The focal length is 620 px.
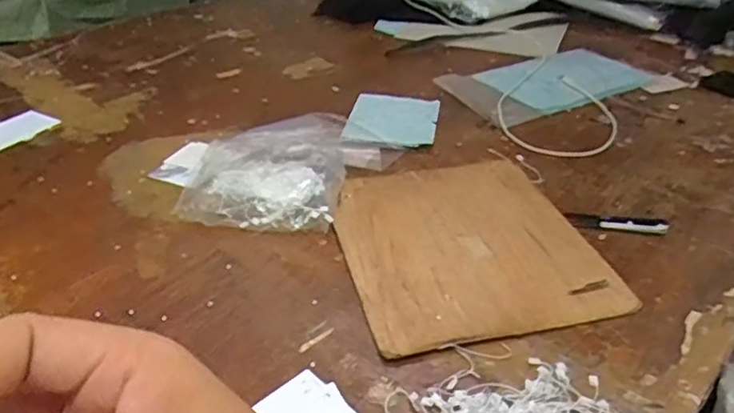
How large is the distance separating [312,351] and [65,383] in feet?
1.19

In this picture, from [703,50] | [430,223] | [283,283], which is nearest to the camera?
[283,283]

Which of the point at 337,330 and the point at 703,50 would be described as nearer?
the point at 337,330

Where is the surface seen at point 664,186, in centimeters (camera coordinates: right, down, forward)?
(35.6, -2.3, 74.5)

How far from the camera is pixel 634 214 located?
68.8 centimetres

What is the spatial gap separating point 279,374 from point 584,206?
0.41 m

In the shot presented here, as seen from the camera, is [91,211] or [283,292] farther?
[91,211]

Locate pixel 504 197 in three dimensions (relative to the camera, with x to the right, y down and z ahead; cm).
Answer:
(16.0, -1.1, 72.2)

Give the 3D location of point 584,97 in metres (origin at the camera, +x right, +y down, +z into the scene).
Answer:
(0.338, -0.169, 0.967)

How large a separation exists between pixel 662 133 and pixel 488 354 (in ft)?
1.71

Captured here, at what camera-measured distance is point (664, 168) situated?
77.5 centimetres

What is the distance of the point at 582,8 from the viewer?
51.93 inches

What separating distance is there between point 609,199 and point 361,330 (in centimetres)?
36.1

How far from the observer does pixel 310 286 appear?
0.61 metres

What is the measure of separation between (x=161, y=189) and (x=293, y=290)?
0.823 ft

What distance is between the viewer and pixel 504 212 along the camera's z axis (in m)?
0.69

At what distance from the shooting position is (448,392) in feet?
1.61

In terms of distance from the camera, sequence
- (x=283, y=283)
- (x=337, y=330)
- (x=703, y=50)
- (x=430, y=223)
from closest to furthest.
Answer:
(x=337, y=330), (x=283, y=283), (x=430, y=223), (x=703, y=50)

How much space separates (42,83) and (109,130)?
8.83 inches

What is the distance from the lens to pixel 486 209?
697 millimetres

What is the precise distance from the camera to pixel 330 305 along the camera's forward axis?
1.903ft

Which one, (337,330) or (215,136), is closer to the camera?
(337,330)

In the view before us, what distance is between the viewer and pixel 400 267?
0.61m
